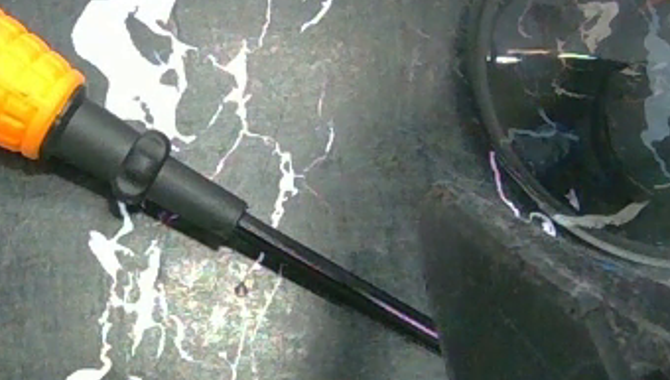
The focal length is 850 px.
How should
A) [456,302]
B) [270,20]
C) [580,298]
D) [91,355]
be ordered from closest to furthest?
[580,298] < [456,302] < [91,355] < [270,20]

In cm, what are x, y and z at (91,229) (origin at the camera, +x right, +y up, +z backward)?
(-5.2, -0.9, -17.7)

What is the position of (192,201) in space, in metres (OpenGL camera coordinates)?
(-0.029, -0.002, -0.172)

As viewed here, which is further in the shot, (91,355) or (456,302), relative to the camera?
(91,355)

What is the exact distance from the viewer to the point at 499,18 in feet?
0.67

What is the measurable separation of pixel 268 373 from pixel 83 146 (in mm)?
60

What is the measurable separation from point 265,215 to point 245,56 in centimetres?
3.7

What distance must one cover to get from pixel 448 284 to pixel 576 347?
43 millimetres

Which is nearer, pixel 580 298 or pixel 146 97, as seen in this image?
pixel 580 298

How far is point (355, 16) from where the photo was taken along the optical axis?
0.666 ft

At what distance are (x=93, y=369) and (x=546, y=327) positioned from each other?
0.10 m

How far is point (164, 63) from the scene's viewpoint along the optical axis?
19.0 centimetres

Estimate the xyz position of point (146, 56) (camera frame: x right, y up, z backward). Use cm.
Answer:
(-4.3, 3.0, -18.9)

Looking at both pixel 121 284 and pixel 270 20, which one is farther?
pixel 270 20

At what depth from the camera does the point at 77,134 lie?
164mm

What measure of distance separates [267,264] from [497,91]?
65 millimetres

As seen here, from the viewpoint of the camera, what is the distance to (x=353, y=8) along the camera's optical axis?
204 millimetres

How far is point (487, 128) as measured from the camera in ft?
0.66

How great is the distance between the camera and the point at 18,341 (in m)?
0.17

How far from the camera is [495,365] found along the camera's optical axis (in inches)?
4.96

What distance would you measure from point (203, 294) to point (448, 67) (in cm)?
7.8

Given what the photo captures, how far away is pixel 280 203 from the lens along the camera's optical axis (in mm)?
188

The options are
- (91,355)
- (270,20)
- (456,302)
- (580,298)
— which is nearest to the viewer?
(580,298)
